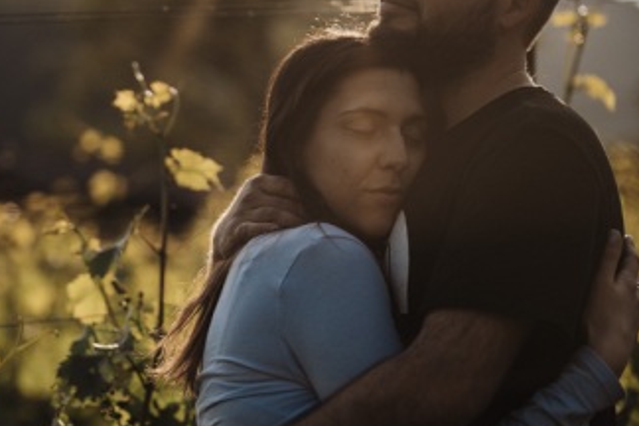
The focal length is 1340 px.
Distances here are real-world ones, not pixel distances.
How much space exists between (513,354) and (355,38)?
60 cm

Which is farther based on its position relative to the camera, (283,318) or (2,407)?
(2,407)

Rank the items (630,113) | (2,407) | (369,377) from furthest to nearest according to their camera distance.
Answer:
(2,407) > (630,113) > (369,377)

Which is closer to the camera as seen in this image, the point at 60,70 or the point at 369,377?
the point at 369,377

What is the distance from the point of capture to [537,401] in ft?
6.62

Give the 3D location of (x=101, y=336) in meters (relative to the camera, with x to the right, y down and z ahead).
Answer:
(-0.46, 0.26, 2.79)

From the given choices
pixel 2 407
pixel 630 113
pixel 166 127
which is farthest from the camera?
pixel 2 407

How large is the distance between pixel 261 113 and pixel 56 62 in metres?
64.2

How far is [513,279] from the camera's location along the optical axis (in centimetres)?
193

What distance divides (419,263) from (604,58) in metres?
2.36

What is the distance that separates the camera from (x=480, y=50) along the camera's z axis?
7.66 ft

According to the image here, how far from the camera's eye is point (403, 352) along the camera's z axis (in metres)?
1.90

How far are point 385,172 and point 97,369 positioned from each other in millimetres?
779

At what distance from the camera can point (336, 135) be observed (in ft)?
7.13

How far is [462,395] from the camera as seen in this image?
6.18 feet

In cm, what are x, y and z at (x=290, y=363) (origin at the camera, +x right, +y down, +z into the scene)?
(-4, 22, 196)

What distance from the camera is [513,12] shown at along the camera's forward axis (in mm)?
2342

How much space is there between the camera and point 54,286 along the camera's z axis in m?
8.61

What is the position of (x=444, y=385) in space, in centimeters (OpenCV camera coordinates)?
(17, 24, 187)

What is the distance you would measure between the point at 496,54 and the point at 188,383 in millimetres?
784

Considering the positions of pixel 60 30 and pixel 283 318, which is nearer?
pixel 283 318

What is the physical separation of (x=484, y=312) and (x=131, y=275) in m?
4.68

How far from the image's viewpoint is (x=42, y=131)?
45.4 meters
